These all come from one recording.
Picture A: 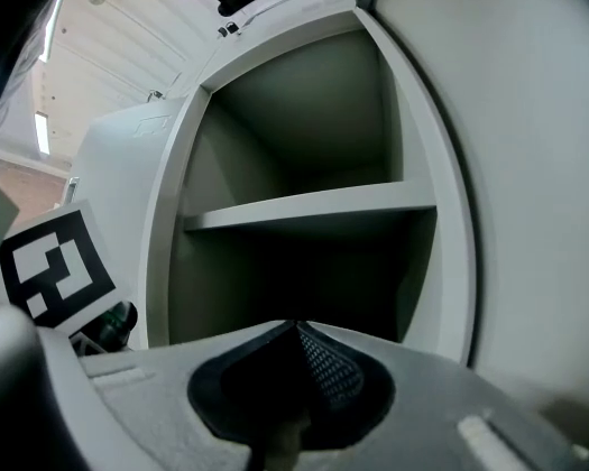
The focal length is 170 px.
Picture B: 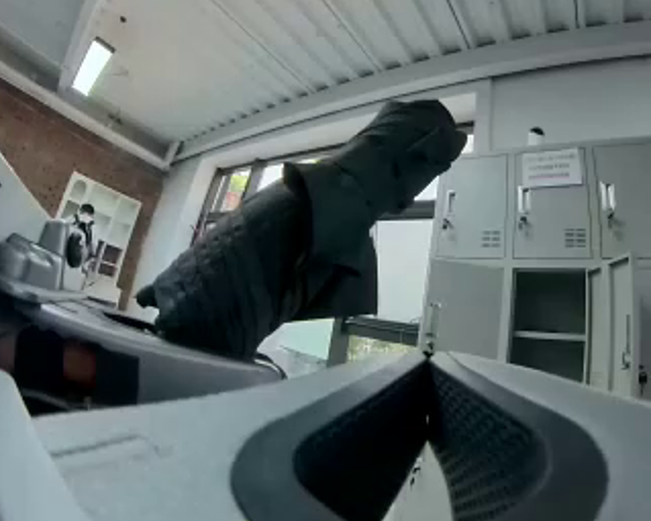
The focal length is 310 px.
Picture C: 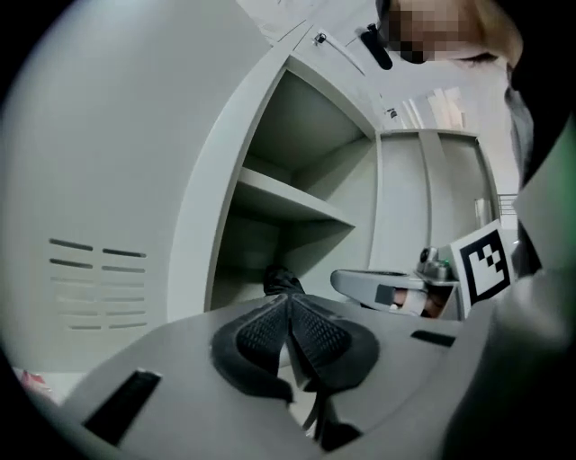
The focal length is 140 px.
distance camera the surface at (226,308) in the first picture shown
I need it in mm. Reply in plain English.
Estimated at 277 millimeters.
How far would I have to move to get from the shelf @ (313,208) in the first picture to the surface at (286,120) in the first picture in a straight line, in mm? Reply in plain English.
Around 277 millimeters.
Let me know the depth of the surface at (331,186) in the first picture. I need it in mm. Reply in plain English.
Roughly 508 millimeters.
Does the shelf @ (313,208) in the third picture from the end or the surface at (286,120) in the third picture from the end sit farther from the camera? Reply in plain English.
The surface at (286,120) in the third picture from the end is the more distant one.
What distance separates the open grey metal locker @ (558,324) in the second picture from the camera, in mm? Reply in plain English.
Somewhere near 1050 millimeters.
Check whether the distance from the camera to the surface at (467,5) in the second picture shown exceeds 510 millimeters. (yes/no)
Yes
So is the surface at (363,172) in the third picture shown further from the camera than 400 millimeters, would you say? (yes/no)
No
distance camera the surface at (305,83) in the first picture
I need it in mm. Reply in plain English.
That's 221 millimeters.
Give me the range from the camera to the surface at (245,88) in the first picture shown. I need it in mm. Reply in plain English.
It's about 226 millimeters away.
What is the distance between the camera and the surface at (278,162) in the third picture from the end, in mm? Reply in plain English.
Maybe 465 millimeters.
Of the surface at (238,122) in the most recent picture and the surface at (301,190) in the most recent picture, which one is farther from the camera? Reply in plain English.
The surface at (301,190) in the most recent picture is further.
